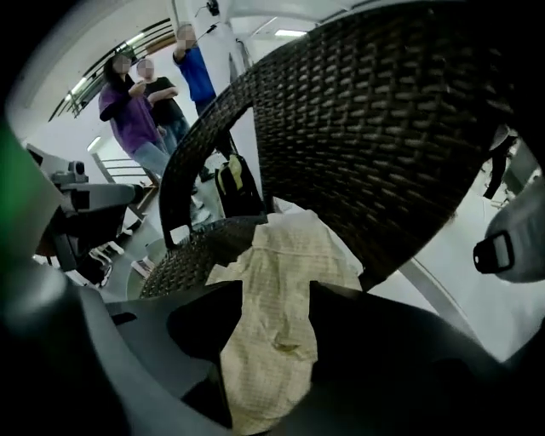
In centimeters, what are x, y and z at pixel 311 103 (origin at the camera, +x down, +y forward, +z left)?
(-13.1, 11.4, -4.3)

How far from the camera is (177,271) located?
0.735 ft

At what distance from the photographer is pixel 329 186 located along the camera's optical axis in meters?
0.14

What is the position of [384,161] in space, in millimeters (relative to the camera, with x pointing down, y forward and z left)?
(-45, 77, -87)

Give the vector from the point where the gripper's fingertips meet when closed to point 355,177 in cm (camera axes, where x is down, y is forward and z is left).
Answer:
(-9.2, 0.1, -8.5)

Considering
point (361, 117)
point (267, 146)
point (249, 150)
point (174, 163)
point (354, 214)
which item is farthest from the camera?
point (249, 150)

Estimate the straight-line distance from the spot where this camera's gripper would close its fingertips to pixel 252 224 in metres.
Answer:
0.18

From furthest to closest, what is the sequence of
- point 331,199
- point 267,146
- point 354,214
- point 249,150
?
point 249,150 > point 267,146 > point 331,199 > point 354,214

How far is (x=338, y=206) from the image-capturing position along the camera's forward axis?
139 millimetres

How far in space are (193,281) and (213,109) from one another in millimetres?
333

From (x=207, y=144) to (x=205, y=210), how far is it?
1.02 meters

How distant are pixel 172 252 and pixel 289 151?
13.46 inches

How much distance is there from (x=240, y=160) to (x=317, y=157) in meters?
0.67

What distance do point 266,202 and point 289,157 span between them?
0.389ft

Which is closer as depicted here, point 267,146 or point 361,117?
point 361,117

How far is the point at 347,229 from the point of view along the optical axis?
5.36 inches

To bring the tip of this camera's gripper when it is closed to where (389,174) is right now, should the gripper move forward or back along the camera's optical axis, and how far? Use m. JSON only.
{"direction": "back", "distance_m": 0.030}

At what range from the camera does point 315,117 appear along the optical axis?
0.392 ft

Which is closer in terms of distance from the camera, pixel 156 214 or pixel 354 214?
pixel 354 214

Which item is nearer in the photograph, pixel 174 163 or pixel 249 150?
pixel 174 163

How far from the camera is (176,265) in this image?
236 millimetres

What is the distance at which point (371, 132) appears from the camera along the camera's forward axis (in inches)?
3.09

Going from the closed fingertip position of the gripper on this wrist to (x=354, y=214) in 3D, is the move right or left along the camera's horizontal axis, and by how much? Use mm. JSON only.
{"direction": "right", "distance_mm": 91}

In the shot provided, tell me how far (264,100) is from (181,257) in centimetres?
34.4

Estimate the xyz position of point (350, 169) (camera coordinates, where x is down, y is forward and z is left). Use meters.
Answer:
(-0.049, 0.110, -0.075)

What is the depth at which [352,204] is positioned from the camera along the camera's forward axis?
11.9 cm

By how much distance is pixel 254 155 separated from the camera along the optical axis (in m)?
0.73
